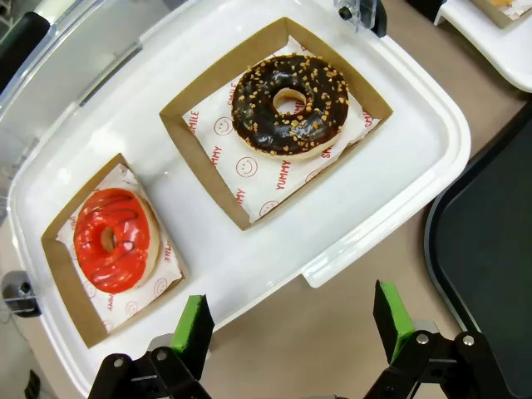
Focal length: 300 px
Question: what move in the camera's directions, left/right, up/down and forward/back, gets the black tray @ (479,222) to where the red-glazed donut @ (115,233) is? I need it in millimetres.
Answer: 305 millimeters to the left / 9 millimeters down / 24 millimeters forward

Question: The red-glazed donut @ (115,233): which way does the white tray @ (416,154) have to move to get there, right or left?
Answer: Left

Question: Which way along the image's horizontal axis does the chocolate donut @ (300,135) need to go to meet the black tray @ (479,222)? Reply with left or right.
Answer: Right

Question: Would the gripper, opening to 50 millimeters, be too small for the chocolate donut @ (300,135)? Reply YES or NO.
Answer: YES

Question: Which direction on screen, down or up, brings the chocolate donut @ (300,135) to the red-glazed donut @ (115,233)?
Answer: Down

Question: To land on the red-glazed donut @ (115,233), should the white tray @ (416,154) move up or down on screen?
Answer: Down

